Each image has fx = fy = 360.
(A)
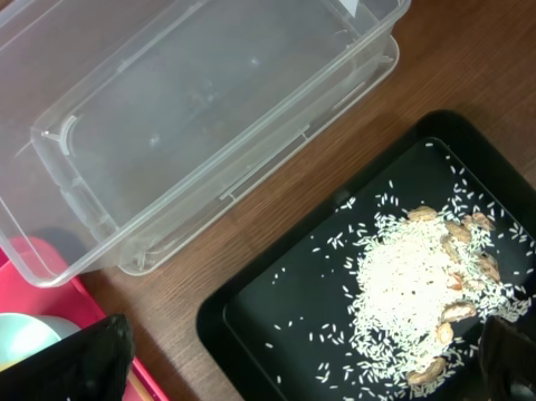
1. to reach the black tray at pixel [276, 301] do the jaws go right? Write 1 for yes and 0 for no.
0
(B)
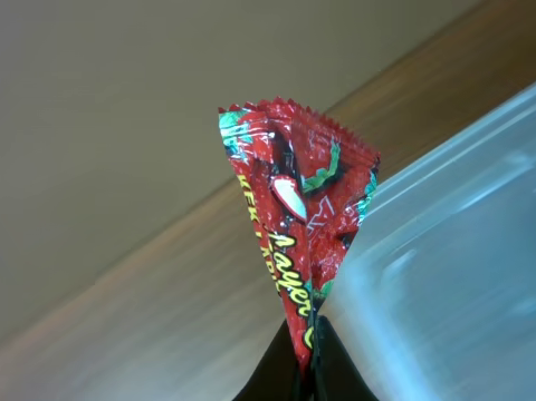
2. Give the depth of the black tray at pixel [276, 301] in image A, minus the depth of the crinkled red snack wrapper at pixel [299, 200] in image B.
9.7 inches
